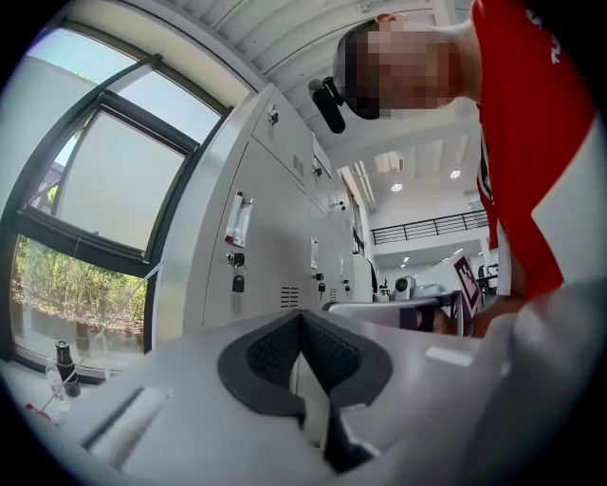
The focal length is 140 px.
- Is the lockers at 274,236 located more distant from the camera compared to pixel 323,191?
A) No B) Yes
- A
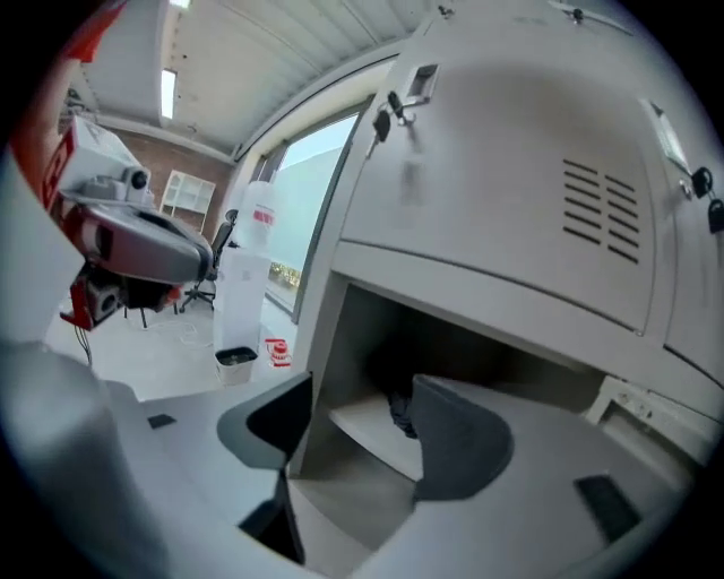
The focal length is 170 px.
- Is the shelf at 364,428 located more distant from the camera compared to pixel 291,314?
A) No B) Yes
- A
